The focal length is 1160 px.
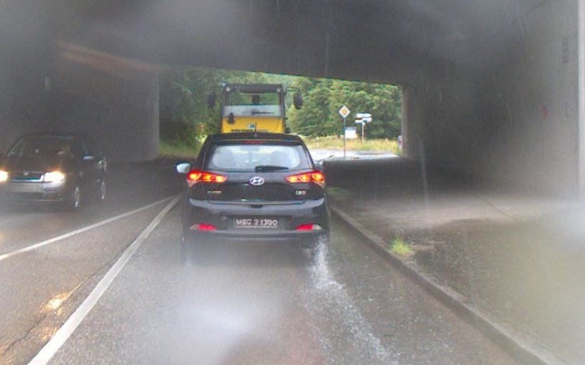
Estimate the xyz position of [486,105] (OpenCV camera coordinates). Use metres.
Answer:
(5.78, -2.17, 34.51)

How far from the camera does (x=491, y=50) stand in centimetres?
3306

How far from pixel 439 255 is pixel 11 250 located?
5.45 m

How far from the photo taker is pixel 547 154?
2492 centimetres

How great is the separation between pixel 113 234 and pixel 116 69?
3495 cm

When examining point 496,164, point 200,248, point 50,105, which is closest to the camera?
point 200,248

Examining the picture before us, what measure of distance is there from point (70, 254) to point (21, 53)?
22.2 m

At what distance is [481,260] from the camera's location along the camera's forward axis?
12477 millimetres

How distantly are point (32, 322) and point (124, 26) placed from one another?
42.5 meters

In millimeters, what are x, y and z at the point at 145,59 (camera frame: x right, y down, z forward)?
(-7777, -6230, 61212)

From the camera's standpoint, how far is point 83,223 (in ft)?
61.9

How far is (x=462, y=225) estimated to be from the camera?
16714 mm

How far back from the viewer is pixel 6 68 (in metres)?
33.4

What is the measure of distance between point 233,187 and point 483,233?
4.22 meters

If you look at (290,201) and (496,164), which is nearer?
(290,201)

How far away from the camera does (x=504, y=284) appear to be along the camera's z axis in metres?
10.5

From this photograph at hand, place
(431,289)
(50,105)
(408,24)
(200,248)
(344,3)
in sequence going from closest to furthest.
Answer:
(431,289) → (200,248) → (50,105) → (344,3) → (408,24)

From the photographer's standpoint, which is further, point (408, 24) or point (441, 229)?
point (408, 24)

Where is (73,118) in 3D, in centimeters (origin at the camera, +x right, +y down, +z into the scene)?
(-797, -224, 4223)

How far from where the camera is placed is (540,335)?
7971 millimetres

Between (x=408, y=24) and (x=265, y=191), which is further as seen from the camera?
(x=408, y=24)

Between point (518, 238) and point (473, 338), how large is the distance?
632cm

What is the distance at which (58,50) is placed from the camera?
39936 mm
